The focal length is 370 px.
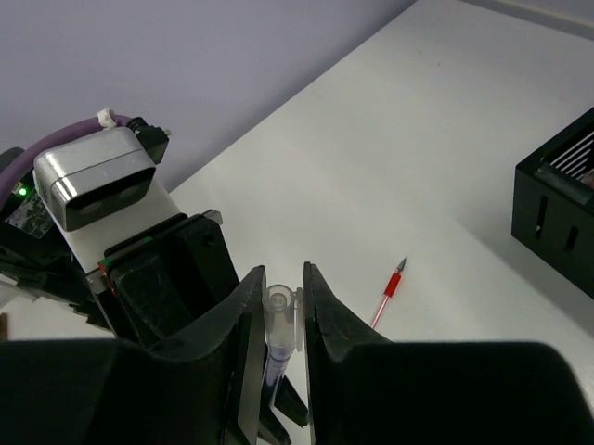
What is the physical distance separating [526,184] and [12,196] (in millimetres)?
373

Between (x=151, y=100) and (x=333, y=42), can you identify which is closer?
(x=151, y=100)

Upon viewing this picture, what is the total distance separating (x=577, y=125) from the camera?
31.1 cm

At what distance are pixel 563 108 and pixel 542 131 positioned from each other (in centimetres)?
4.4

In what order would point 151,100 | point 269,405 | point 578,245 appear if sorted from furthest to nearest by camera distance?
1. point 151,100
2. point 578,245
3. point 269,405

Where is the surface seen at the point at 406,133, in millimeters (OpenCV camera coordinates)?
(164, -140, 554)

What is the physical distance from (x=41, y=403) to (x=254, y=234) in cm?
54.8

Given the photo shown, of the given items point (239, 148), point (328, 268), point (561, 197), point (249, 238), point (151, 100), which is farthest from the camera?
point (239, 148)

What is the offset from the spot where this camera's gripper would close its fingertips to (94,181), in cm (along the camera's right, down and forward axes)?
(-8.0, -3.7, 0.2)

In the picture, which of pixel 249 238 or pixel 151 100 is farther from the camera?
pixel 151 100

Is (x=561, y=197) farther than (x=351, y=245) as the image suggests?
No

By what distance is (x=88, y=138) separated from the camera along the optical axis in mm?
157

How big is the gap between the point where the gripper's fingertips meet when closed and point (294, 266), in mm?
368

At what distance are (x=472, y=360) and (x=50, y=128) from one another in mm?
713

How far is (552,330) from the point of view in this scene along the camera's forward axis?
353 millimetres

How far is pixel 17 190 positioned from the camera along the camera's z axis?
200 millimetres

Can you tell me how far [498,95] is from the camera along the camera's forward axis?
0.520 m

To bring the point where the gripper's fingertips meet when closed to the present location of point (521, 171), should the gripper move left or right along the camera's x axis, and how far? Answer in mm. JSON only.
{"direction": "right", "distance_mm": 195}

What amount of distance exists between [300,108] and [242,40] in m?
0.154

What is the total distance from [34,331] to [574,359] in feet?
2.733

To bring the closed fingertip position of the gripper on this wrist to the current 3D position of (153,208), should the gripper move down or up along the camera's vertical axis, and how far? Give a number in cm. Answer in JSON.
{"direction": "up", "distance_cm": 2.9}

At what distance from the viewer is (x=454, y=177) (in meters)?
0.483

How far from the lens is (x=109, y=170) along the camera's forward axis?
15.5cm

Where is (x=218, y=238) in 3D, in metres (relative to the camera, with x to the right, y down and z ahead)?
(-0.045, 0.007, 0.205)

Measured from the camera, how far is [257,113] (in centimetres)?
73.8

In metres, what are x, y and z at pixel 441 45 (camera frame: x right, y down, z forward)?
(0.244, -0.307, 0.622)

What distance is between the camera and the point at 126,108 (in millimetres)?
619
